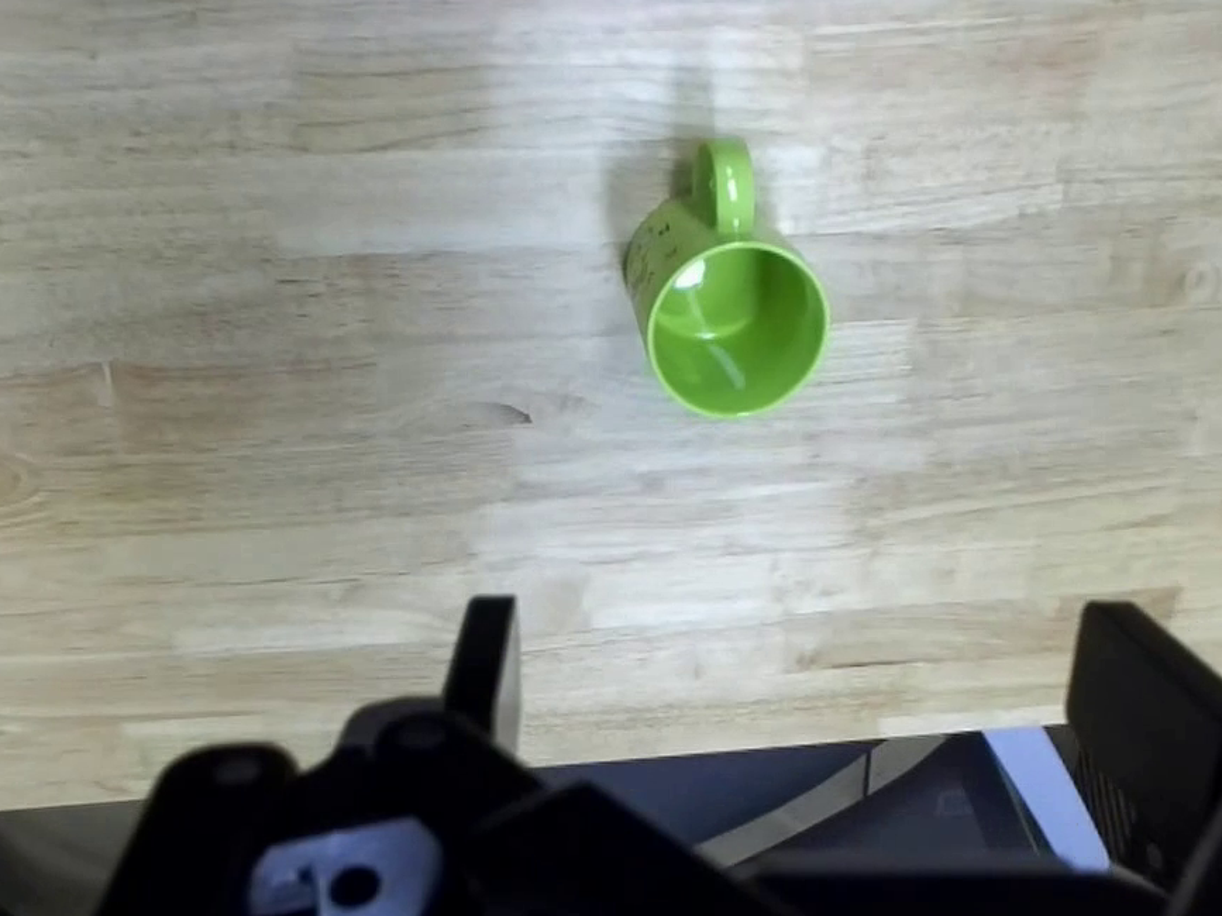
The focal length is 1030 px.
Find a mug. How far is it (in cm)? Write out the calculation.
Pixel: (736, 331)
Endpoints: (668, 197), (778, 404)
Apparent size = √((778 − 668)² + (404 − 197)²) = 234 px
Physical size ≈ 12.0 cm
Depth = focal length × physical size / apparent size = 1030 × 12.0 / 234 = 52.8 cm
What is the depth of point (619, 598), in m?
0.663
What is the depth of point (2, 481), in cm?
58.2
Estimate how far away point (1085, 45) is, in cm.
51.2
